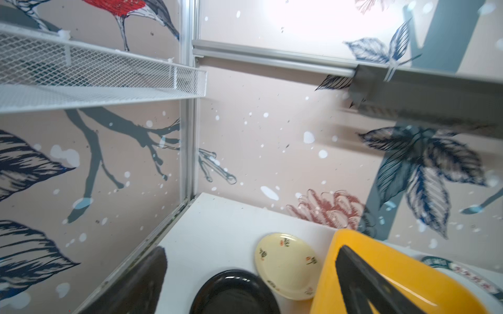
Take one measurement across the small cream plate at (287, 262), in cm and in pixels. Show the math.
True size ≈ 13.5 cm
Edges: (279, 293), (294, 236)
Size in pixels = √((294 − 279)² + (293 − 236)²) = 59 px
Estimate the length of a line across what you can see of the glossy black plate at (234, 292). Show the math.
True size ≈ 12.9 cm
Edges: (198, 291), (271, 291)
Size in pixels = 271 − 198 = 73 px
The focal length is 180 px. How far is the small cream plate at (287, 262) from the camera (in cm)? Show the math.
Depth = focal length × true size / size in pixels = 180 × 13.5 / 59 = 41.2 cm
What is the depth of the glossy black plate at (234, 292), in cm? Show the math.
Depth = focal length × true size / size in pixels = 180 × 12.9 / 73 = 31.8 cm
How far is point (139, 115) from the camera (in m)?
0.37
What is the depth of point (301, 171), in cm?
53.0
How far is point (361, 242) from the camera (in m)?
0.41
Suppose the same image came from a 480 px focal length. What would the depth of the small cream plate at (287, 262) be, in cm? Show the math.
Depth = focal length × true size / size in pixels = 480 × 13.5 / 59 = 109.8 cm
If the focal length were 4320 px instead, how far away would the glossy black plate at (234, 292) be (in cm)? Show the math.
Depth = focal length × true size / size in pixels = 4320 × 12.9 / 73 = 763.4 cm
